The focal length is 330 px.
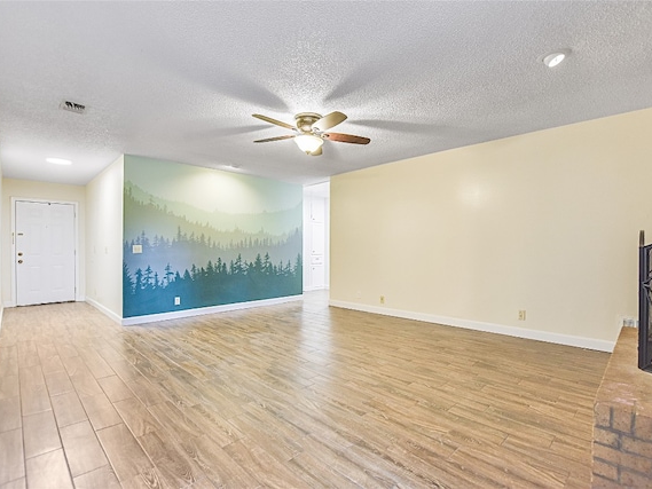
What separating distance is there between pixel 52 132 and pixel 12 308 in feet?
14.3

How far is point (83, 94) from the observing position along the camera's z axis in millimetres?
3038

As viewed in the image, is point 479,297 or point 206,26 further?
point 479,297

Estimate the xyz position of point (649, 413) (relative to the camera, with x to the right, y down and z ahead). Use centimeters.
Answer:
(126, 66, 124)

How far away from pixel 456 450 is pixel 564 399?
119 cm

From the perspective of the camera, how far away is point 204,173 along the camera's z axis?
5.81m

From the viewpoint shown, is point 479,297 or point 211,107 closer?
point 211,107

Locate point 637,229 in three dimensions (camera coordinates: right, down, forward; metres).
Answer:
(3.18, -0.15, 3.24)

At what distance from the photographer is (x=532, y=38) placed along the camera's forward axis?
2095 millimetres

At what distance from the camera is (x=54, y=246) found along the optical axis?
7089 mm

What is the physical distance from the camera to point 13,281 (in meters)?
6.62

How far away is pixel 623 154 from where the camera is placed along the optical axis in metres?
3.30

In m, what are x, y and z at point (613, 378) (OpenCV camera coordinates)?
(1.43, 0.67, 1.59)

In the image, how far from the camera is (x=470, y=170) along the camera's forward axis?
449 centimetres

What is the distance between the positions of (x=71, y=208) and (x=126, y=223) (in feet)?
11.0

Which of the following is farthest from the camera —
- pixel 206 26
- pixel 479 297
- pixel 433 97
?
pixel 479 297

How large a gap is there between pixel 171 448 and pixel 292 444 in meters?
0.69

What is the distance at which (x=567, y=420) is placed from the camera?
6.93ft

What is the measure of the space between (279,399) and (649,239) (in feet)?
12.7

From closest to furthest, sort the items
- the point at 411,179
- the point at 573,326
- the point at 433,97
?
the point at 433,97 < the point at 573,326 < the point at 411,179

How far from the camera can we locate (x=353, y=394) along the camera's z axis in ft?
8.46

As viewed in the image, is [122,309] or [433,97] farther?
[122,309]

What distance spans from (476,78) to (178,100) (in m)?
2.60
